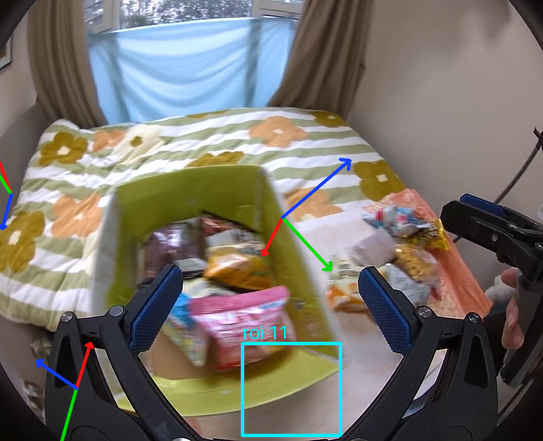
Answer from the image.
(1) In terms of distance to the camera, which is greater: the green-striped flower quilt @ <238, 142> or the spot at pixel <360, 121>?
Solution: The spot at pixel <360, 121>
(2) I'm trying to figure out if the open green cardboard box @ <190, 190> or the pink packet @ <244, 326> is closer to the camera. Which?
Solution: The pink packet
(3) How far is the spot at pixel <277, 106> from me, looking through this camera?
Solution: 139.6 cm
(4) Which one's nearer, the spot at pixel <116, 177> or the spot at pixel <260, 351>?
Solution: The spot at pixel <260, 351>
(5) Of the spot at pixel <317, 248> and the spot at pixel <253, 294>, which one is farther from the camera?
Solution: The spot at pixel <317, 248>
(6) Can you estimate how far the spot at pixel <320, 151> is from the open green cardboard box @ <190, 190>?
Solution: 81.5 cm
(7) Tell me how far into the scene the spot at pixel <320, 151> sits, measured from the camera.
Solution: 101.1 cm
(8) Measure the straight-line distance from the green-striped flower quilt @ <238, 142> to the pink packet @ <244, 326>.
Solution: 90.4 cm
